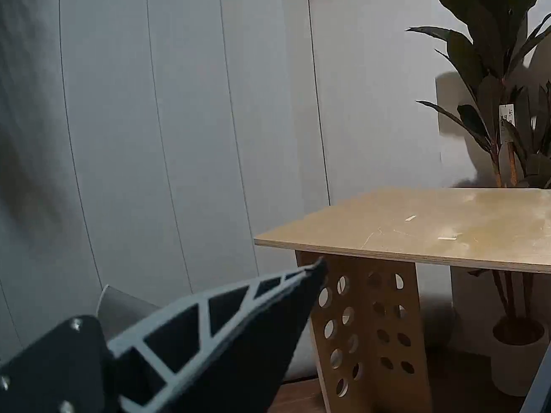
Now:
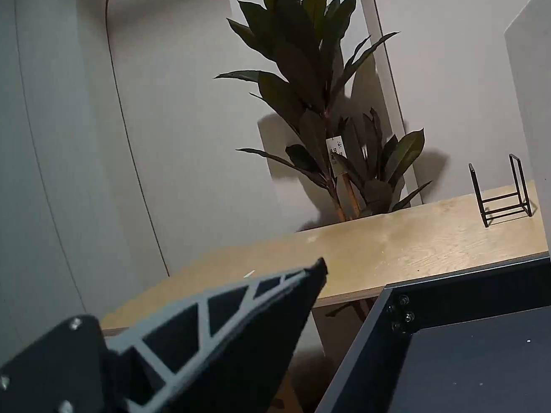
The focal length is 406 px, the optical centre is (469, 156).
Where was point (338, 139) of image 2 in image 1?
[510, 107]
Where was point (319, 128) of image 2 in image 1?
[496, 93]
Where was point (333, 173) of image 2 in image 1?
[499, 139]
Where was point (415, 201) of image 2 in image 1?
out of view
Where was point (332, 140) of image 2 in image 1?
[505, 106]
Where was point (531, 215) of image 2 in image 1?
out of view
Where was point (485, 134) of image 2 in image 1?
out of view
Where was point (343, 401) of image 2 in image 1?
[549, 393]
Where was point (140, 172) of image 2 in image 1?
[322, 105]
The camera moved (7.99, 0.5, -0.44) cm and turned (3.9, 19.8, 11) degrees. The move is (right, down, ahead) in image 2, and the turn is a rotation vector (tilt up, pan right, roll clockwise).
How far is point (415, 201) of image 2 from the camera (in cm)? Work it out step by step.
Match in image 1: out of view, so can't triangulate
Depth ~ 161.5 cm
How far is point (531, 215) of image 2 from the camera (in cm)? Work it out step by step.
Match in image 1: out of view, so can't triangulate
Depth ~ 96.9 cm
